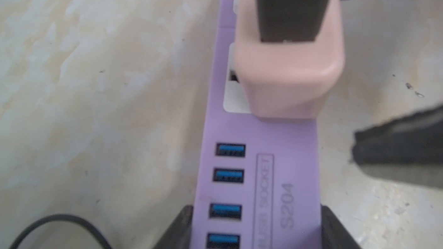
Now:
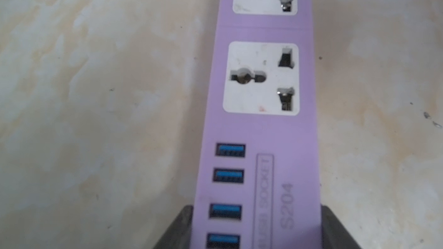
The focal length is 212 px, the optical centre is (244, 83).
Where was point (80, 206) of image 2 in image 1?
[69, 182]
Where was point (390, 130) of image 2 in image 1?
[373, 101]
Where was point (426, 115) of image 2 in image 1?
[408, 86]
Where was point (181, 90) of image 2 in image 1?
[170, 69]
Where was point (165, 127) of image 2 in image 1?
[154, 104]
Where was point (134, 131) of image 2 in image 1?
[124, 109]
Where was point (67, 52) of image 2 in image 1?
[59, 38]
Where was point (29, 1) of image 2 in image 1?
out of view
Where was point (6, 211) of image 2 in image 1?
out of view
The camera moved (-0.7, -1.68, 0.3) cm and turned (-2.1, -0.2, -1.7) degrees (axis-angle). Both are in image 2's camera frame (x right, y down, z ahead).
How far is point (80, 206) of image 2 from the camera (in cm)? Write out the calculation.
Match in image 1: (69, 182)
Lens distortion: small, but non-square pixels can throw off triangulation
Depth ≈ 10.2 cm
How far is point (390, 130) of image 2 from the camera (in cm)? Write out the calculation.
Match in image 1: (373, 101)
Lens distortion: small
Corrected for the turn = (373, 101) rotated by (2.1, 0.2, 1.7) degrees = (373, 97)
Disparity in y = 97 − 130 = -33 px
Pixels from centre = 97 − 83 = 14 px
Depth = (focal length × move down − pixels from centre × move ahead) / disparity = (212 × (-1.68) − 14 × 0.3) / (-33) = (-356.16 − 4.2) / (-33) = -360.36 / (-33) = 10.9 cm
